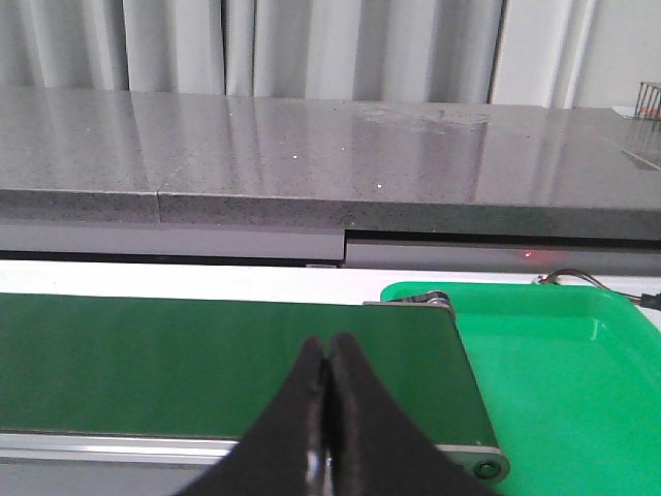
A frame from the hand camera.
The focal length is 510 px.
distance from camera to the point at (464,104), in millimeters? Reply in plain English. I'd estimate 1146 mm.
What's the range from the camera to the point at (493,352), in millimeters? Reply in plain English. The camera is 493 mm from the point at (493,352).
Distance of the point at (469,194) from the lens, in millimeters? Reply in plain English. I'd say 622 mm.
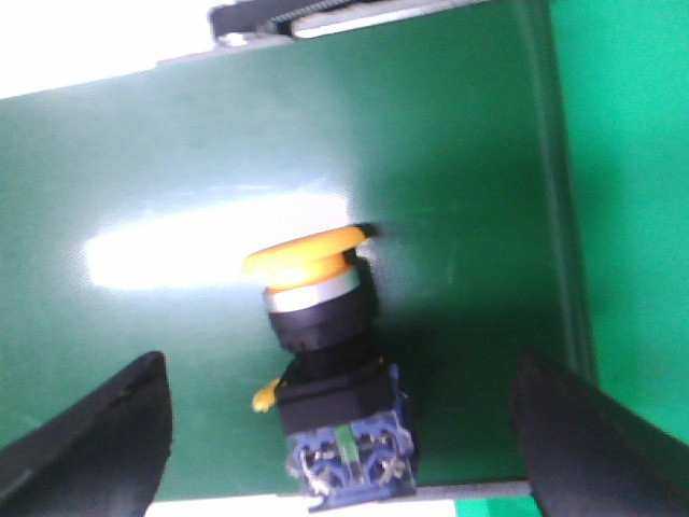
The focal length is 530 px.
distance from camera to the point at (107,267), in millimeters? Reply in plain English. I'd estimate 184 mm.
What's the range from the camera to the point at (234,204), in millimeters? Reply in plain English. The camera is 178 mm from the point at (234,204).
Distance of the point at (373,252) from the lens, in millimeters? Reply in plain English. I'd say 174 mm.
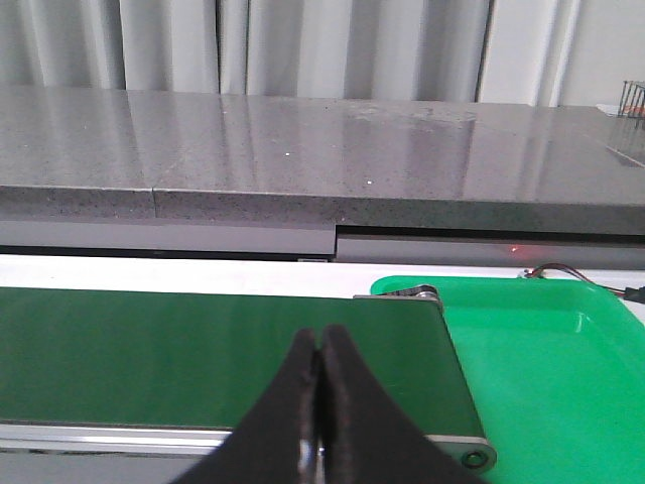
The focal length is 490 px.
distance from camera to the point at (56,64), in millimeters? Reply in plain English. I'd estimate 1147 mm.
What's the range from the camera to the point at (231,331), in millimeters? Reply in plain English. The camera is 394 mm from the point at (231,331).
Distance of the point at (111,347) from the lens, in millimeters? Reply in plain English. I'd say 373 mm.
